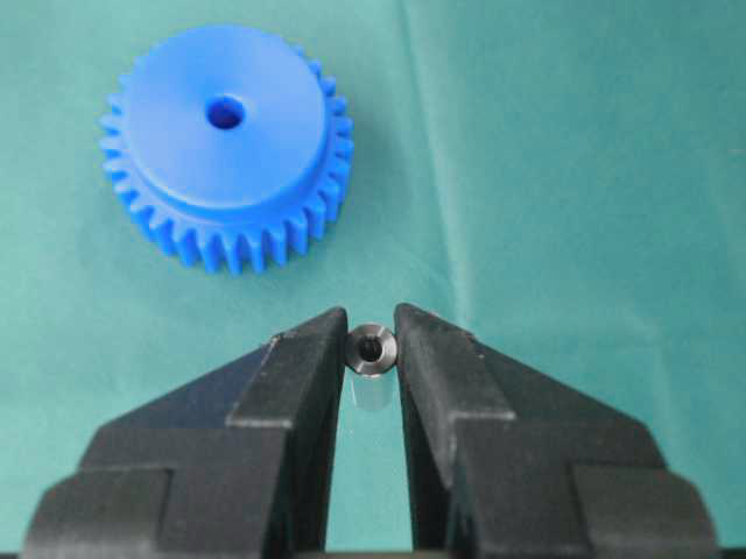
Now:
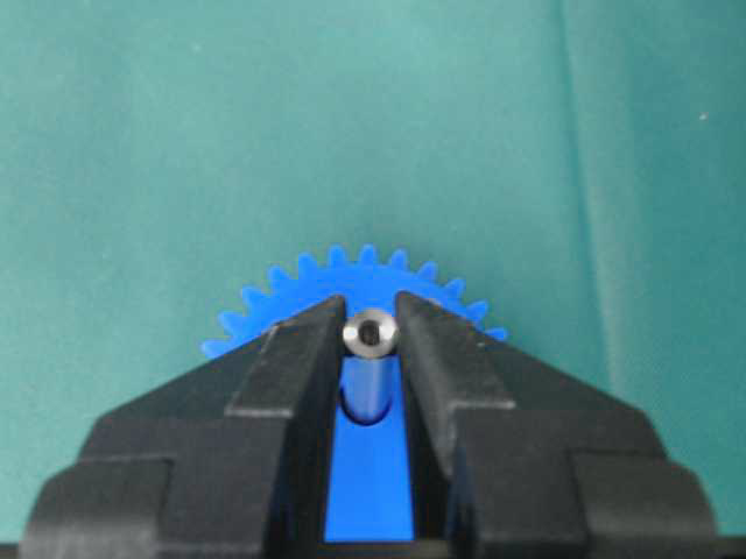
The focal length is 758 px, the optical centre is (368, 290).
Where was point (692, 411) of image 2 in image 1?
[469, 87]
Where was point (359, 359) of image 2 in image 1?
moved
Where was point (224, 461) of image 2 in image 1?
on the gripper
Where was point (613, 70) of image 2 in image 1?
out of view
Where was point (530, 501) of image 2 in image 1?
on the gripper
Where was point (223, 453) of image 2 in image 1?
on the gripper
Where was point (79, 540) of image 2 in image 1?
on the gripper
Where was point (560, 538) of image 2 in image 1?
on the gripper
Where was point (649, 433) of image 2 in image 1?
on the gripper
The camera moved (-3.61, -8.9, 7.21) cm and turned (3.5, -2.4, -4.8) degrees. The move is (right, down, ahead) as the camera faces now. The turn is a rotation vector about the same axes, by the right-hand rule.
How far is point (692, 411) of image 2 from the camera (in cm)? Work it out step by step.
Match in image 1: (469, 87)
Lens distortion: small
With the camera's turn undone = (469, 87) rotated by (-3.5, 2.4, 4.8) degrees = (514, 145)
Parallax in y = 145 - 411 = -266 px
Pixels from centre = 145 - 290 = -145 px
Depth = (focal length * move down - pixels from centre * move ahead) / parallax = (758 * (-8.9) - (-145) * 7.21) / (-266) = (-6746.2 - (-1045.45)) / (-266) = -5700.75 / (-266) = 21.4 cm
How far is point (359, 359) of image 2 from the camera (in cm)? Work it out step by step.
Match in image 1: it moved, so can't triangulate
Depth by eye: about 15.9 cm
